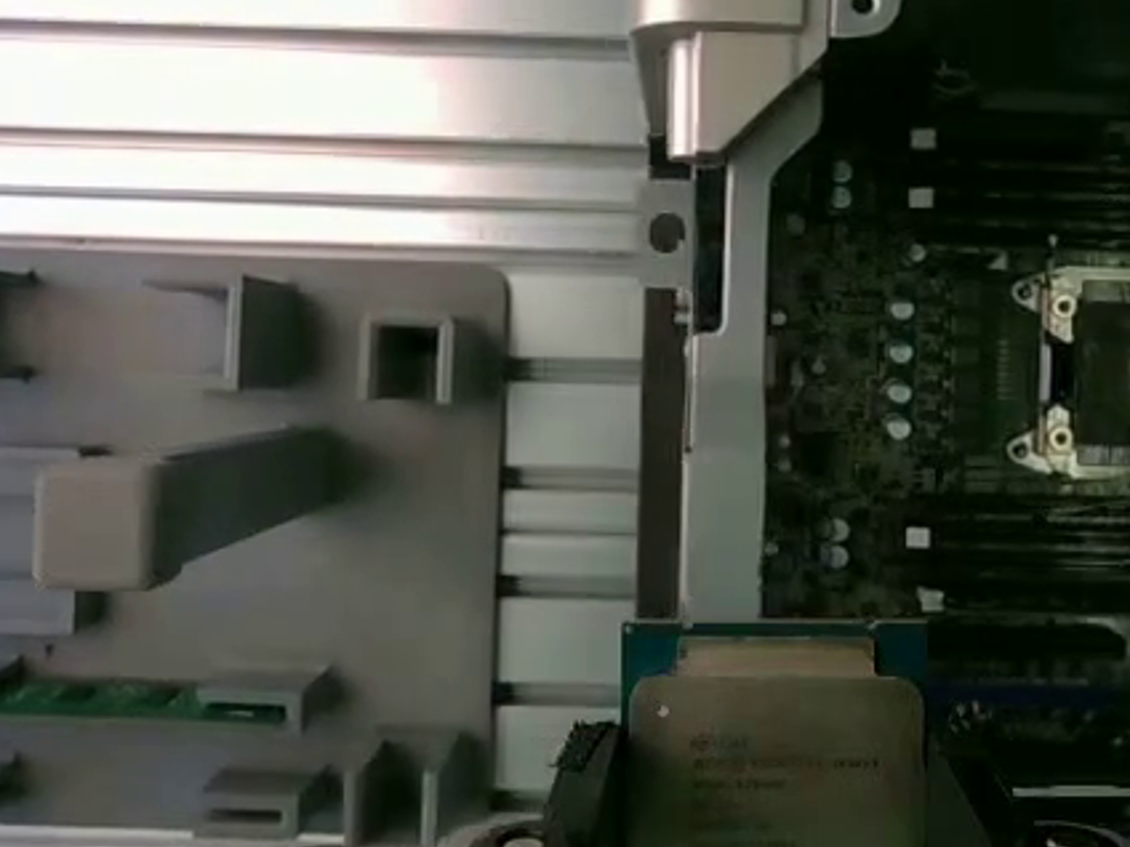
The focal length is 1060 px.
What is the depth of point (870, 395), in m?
0.372
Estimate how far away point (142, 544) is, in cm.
24.1
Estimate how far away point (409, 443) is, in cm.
38.2
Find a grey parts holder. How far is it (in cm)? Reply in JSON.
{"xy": [195, 483], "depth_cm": 26.8}
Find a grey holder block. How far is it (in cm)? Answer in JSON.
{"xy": [118, 520], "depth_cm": 24.0}
